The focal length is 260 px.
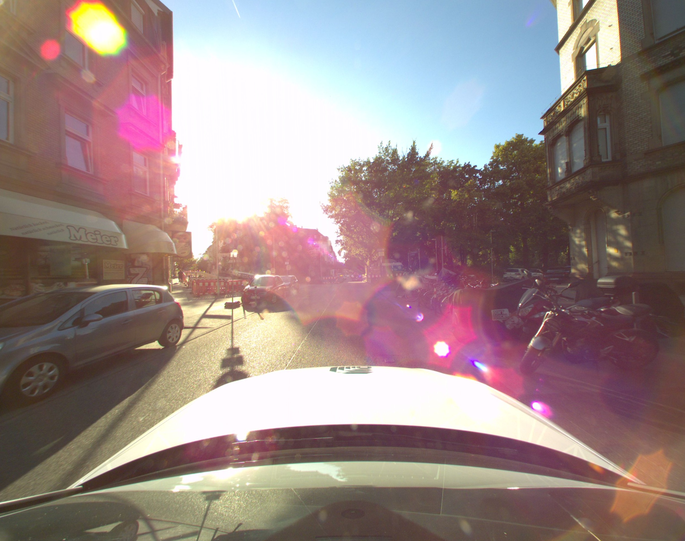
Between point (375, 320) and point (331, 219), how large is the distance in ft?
56.1

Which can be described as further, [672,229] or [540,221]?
[540,221]

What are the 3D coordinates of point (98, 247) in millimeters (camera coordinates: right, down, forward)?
(-9374, -790, 9652)

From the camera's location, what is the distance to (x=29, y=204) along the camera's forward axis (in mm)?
6722

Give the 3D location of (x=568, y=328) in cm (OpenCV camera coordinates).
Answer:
(290, 77, 336)

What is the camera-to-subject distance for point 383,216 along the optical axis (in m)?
23.5

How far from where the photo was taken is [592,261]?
12.0 meters

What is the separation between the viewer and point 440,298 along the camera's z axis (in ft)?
25.5

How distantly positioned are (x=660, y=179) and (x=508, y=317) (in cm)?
984

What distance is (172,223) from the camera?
13837 millimetres

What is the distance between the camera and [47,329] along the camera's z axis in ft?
11.9

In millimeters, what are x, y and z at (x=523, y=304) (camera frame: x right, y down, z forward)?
(3034, 604, 4404)

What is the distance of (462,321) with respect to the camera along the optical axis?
5.34 metres

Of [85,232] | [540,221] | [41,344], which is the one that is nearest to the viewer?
[41,344]

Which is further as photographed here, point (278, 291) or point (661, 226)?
point (278, 291)

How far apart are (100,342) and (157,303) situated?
171cm

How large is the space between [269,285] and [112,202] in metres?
7.25

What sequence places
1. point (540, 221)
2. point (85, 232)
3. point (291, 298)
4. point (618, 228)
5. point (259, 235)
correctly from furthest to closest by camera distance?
point (259, 235)
point (540, 221)
point (291, 298)
point (618, 228)
point (85, 232)

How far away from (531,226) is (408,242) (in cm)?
1591

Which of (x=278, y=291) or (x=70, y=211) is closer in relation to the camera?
(x=70, y=211)

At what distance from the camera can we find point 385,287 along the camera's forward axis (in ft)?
74.5

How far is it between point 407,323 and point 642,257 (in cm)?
982

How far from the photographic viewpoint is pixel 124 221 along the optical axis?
35.0 feet
